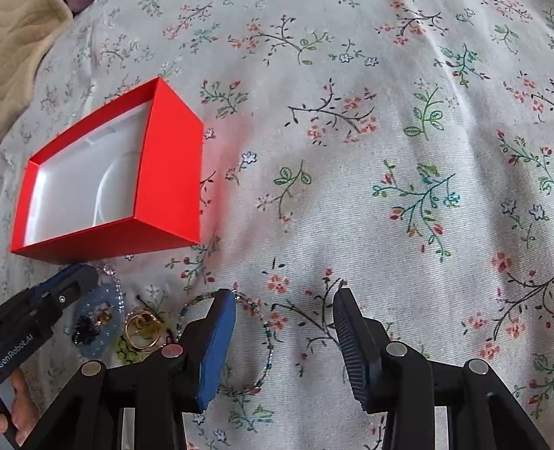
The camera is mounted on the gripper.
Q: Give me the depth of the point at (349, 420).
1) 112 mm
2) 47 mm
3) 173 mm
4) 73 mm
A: 1) 112 mm
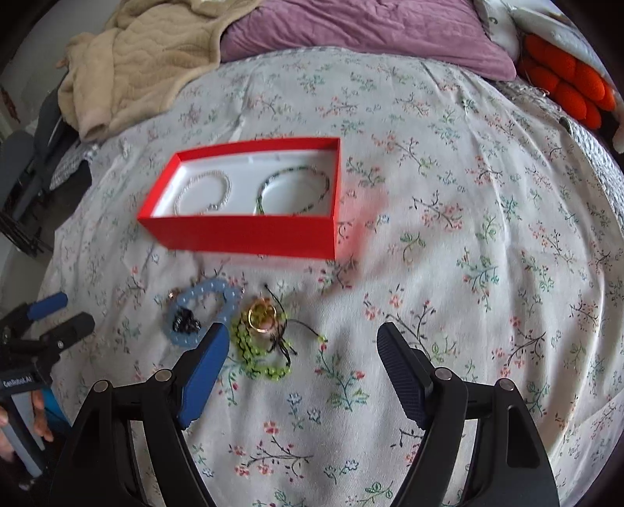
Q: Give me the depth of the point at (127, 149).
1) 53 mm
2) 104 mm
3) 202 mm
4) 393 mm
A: 4) 393 mm
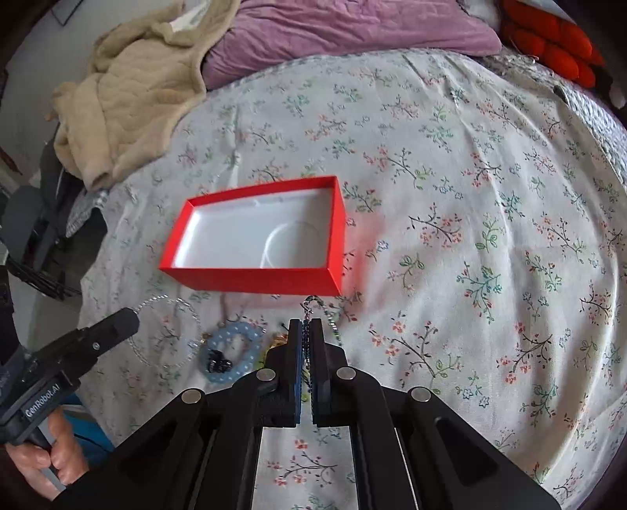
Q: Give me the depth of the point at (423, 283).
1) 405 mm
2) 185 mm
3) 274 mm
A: 2) 185 mm
